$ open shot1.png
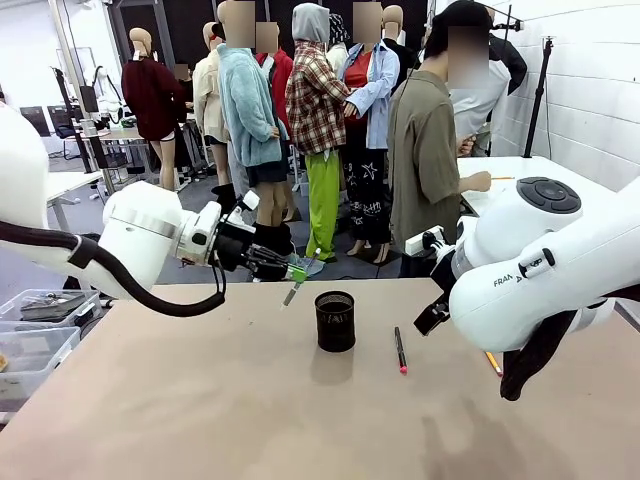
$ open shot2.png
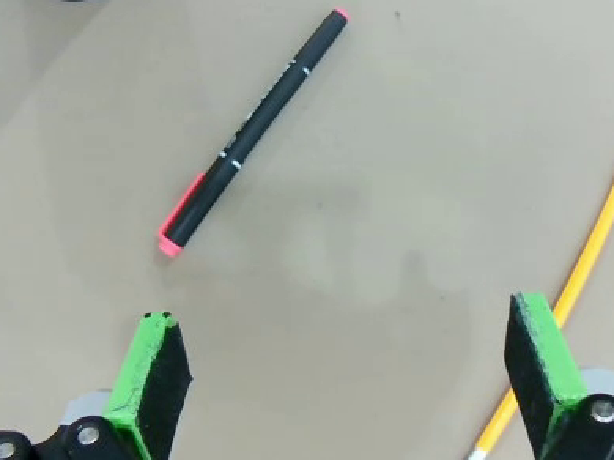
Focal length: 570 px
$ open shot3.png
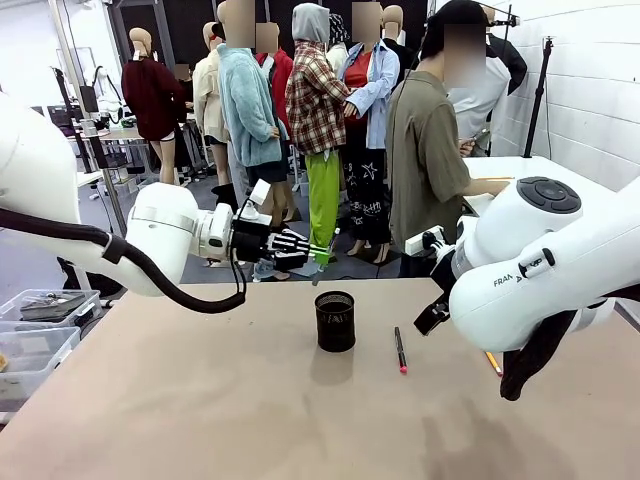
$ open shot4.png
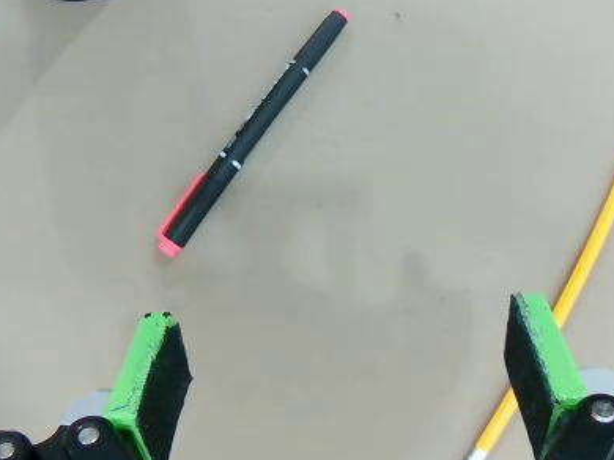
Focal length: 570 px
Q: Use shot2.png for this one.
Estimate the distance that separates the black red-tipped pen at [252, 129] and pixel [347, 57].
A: about 2.2 inches
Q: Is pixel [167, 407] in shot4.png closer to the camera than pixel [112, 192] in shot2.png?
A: yes
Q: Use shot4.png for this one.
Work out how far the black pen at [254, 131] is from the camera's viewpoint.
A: about 9.5 inches
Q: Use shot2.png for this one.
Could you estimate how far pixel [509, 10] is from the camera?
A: about 10.1 inches
